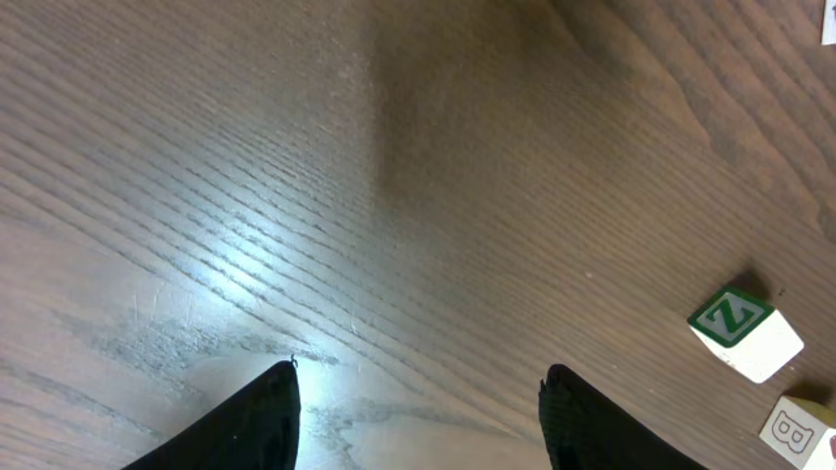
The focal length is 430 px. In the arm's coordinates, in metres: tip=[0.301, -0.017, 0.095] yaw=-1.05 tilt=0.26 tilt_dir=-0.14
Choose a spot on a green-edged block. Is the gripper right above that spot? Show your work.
Green-edged block: at (726, 319)
Spot straight below the gripper: (382, 252)
Gap right in the picture ~ 0.173 m
Gap up in the picture ~ -0.037 m
Picture right, in the arm's axes = (cos(yaw), sin(yaw)) = (cos(-1.05), sin(-1.05)) = (0.498, -0.867)
Picture up, in the arm's axes = (-sin(yaw), cos(yaw)) = (0.867, 0.498)
Move = gap right * picture right + gap up * picture up = 0.173 * (0.498, -0.867) + (-0.037) * (0.867, 0.498) = (0.054, -0.168) m
Goal = tip + move = (0.301, -0.017) + (0.054, -0.168) = (0.355, -0.185) m
Length of the move = sqrt(0.054**2 + (-0.168)**2) = 0.176 m
Lined up (within 0.02 m)? 0.176 >= 0.02, so no
